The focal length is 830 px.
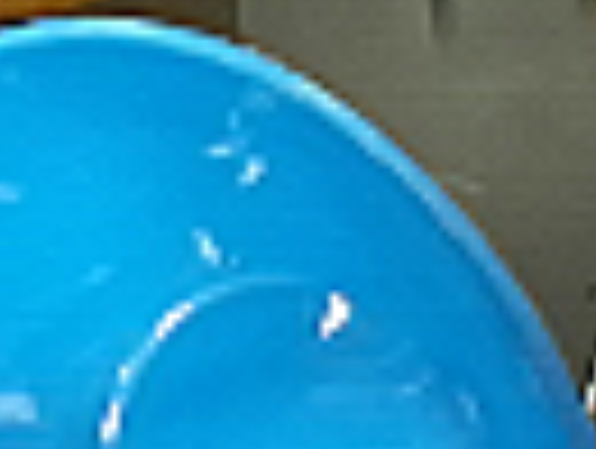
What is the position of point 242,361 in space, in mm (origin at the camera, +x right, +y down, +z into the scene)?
(-11, 30, 187)

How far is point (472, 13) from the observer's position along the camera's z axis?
0.462 metres

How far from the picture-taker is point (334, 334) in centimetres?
17.7

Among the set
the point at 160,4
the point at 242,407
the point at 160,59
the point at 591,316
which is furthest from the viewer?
the point at 160,4

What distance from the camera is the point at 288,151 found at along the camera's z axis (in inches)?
5.97

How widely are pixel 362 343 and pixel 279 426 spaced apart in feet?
0.084

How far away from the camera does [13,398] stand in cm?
19.6

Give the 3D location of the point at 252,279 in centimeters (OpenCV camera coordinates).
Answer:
(-0.9, 1.2, 18.6)

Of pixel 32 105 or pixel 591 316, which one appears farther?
pixel 591 316

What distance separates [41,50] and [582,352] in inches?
12.93

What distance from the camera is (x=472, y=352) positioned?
5.76 inches

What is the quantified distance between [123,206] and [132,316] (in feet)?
0.094

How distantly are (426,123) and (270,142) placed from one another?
1.064ft

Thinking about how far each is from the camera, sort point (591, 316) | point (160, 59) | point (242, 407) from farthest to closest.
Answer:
point (591, 316)
point (242, 407)
point (160, 59)

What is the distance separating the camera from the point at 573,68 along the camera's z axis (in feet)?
1.416

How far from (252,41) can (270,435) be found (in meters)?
0.380

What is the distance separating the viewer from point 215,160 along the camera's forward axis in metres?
0.166

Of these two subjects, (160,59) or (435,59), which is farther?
(435,59)

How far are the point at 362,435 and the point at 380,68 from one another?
1.117 feet

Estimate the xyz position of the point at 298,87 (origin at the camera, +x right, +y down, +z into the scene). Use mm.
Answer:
(0, -23, 138)

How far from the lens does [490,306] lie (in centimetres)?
12.9

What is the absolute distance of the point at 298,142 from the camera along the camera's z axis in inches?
5.76

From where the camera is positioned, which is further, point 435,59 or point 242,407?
point 435,59
